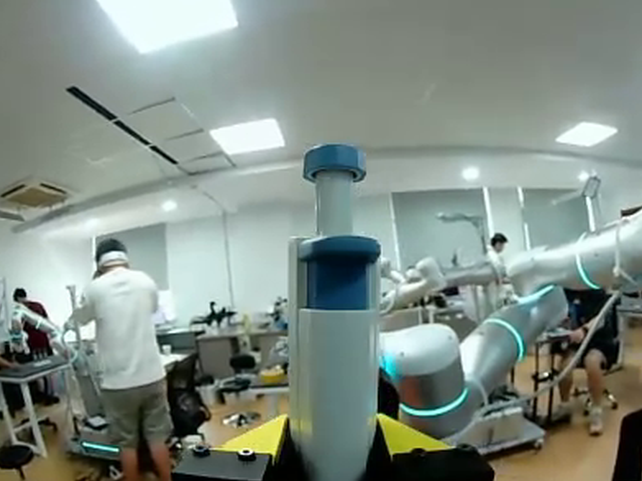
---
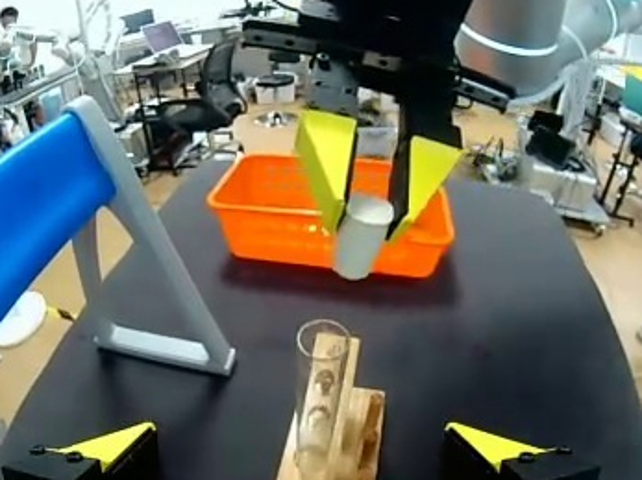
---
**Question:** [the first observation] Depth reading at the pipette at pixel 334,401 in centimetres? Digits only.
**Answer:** 8

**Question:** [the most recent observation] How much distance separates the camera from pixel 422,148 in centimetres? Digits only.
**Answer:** 14

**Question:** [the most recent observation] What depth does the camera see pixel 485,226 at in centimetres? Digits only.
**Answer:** 59

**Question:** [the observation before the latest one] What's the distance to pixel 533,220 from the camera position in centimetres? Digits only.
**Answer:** 529

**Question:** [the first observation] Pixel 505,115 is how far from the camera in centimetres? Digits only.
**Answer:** 295

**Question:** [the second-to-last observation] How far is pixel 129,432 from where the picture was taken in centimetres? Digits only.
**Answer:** 154

